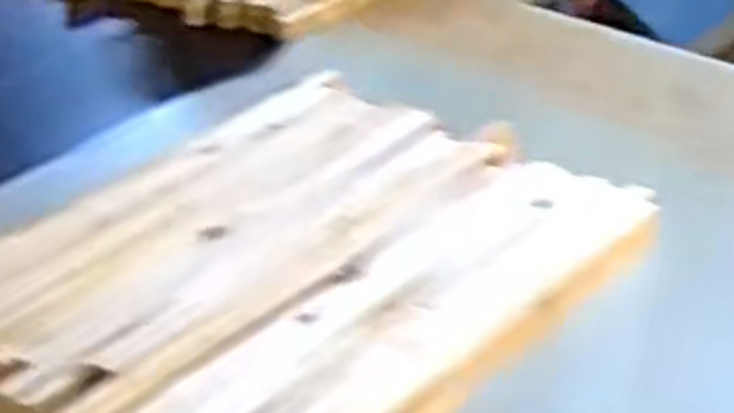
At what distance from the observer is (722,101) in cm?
133.8

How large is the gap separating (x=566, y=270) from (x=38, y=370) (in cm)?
41.2

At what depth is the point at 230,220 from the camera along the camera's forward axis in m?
1.091

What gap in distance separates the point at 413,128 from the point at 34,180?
0.360m

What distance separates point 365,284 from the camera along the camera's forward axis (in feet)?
3.321

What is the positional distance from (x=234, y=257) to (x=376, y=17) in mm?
559

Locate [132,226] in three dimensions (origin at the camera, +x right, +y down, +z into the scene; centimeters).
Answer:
(-19.7, 1.7, 109.8)

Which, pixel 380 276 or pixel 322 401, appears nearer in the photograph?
pixel 322 401

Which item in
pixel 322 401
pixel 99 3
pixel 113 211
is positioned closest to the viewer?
pixel 322 401

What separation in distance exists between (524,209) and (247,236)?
0.238m

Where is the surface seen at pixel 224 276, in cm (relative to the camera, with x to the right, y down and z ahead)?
(-11.2, 5.5, 102.2)

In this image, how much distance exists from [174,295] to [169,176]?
7.65 inches

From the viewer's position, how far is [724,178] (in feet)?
3.826

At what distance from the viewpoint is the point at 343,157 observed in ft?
3.854

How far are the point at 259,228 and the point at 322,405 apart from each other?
22.2 centimetres

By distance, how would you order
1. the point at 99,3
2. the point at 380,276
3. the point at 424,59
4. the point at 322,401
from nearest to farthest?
the point at 322,401 < the point at 380,276 < the point at 424,59 < the point at 99,3

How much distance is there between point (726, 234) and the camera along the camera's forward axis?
109.5cm

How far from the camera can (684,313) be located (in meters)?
1.003

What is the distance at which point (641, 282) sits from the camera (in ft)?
3.387

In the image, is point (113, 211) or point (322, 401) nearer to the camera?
point (322, 401)

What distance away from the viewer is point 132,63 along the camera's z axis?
161.5 cm

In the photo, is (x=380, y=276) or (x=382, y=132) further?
(x=382, y=132)

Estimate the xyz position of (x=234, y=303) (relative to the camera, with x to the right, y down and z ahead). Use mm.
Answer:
(-101, 75, 994)
